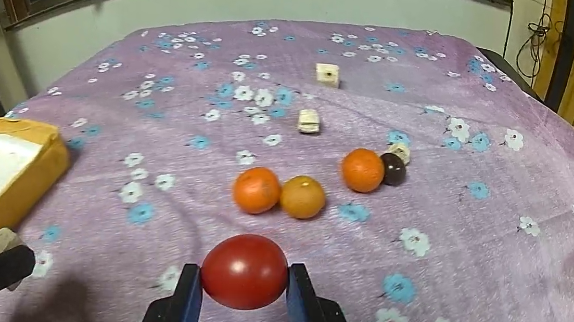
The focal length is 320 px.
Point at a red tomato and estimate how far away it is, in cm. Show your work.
Position in the image: (244, 270)
Edge pixels: (201, 272), (288, 272)
Size in pixels = 288 − 201 = 87 px
Actual size ≈ 3.0 cm
Depth = focal length × actual size ÷ size in pixels = 320 × 3.0 ÷ 87 = 11.0 cm
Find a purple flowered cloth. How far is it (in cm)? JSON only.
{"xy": [479, 266], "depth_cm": 17.1}
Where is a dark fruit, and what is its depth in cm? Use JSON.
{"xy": [392, 169], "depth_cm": 22.8}
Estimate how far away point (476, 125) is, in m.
0.252
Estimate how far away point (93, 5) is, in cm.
126.6
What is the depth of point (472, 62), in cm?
36.5
